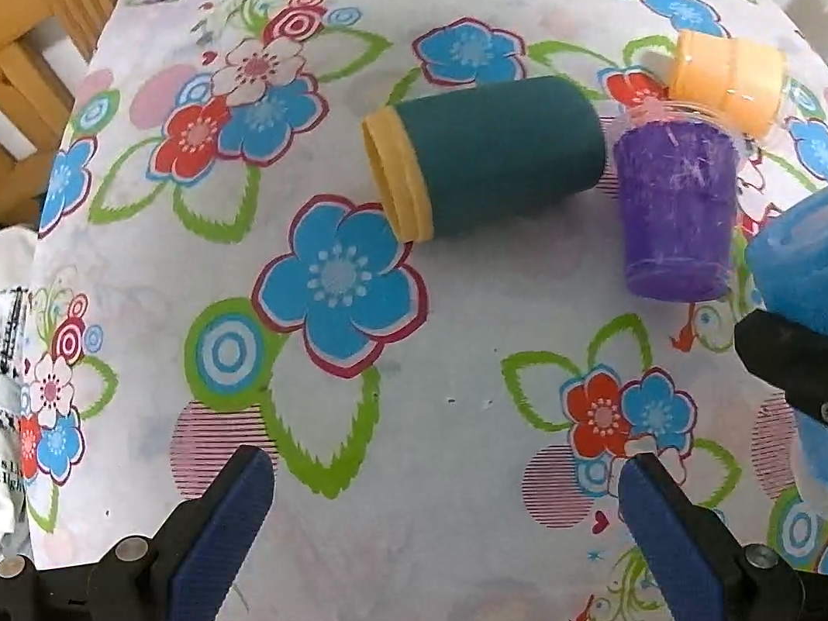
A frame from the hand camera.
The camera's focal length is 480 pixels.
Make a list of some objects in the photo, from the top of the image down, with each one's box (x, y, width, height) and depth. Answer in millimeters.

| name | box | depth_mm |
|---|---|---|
| orange plastic cup | [668, 31, 119, 108] | 224 |
| dark green cylinder | [396, 76, 210, 161] | 197 |
| purple plastic cup | [614, 103, 131, 199] | 185 |

